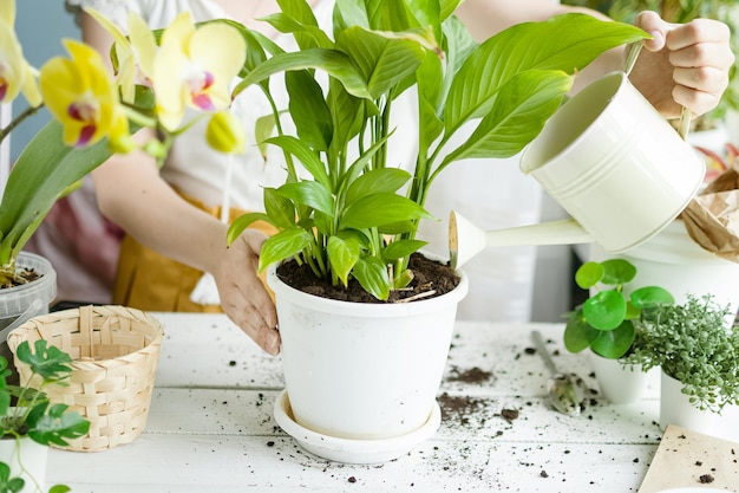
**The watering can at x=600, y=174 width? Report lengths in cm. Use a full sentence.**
Width-wise, the watering can at x=600, y=174 comes in at 14.8 cm.

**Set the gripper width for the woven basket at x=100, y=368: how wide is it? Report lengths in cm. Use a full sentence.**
The real width of the woven basket at x=100, y=368 is roughly 13.9 cm.

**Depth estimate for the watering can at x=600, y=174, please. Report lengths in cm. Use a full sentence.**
Relative to the camera, the watering can at x=600, y=174 sits at a depth of 117.1 cm.

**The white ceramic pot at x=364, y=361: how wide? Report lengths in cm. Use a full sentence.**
Edge to edge, the white ceramic pot at x=364, y=361 spans 15.3 cm.

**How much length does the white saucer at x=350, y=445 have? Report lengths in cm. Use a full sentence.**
Taking its longest dimension, the white saucer at x=350, y=445 measures about 15.1 cm.

